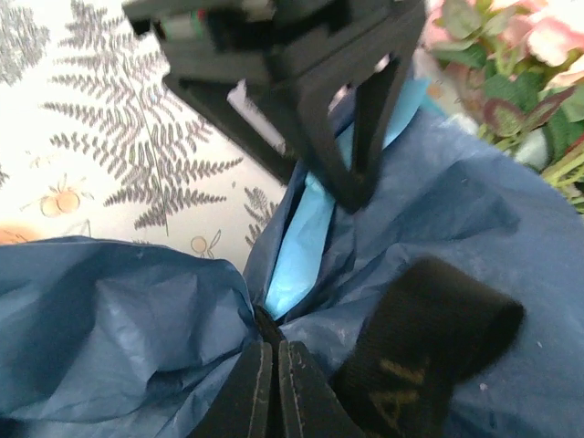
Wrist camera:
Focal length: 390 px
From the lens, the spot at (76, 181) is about 8 inches away.
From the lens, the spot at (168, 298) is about 6 inches away.
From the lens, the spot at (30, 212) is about 7 inches away.
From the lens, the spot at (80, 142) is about 8 inches away.
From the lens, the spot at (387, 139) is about 7 inches away.
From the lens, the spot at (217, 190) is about 8 inches away.
